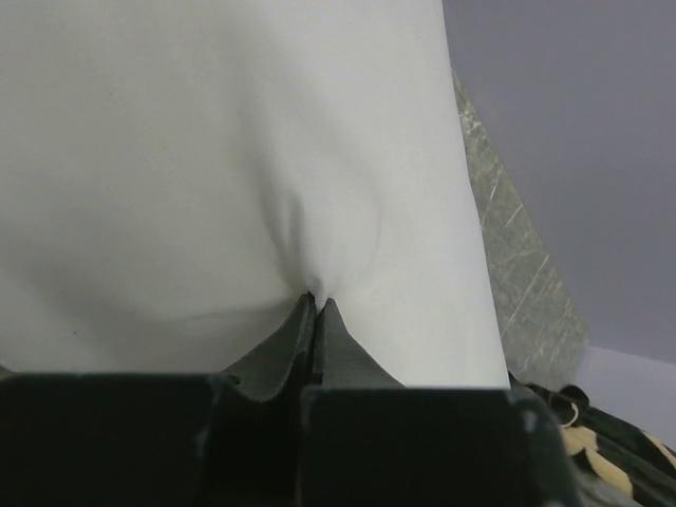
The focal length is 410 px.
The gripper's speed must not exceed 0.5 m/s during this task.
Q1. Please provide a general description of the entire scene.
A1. A dark gripper is pinching a large white fabric item, which creases around the point of contact. A grey floor with pale lines and a plain greyish-purple surface are visible on the right. Part of a black and beige patterned item appears in the lower right corner.

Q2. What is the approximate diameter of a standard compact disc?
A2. A standard compact disc is approximately 12 centimetres in diameter.

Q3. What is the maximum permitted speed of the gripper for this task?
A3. 0.5 m/s

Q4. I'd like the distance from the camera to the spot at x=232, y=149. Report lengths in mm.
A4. around 174 millimeters

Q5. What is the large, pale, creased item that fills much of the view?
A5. It is a piece of white fabric or a fabric-covered item.

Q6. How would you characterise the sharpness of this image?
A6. Somewhat soft and slightly blurry.

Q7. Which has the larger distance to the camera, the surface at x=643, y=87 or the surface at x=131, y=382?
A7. the surface at x=643, y=87

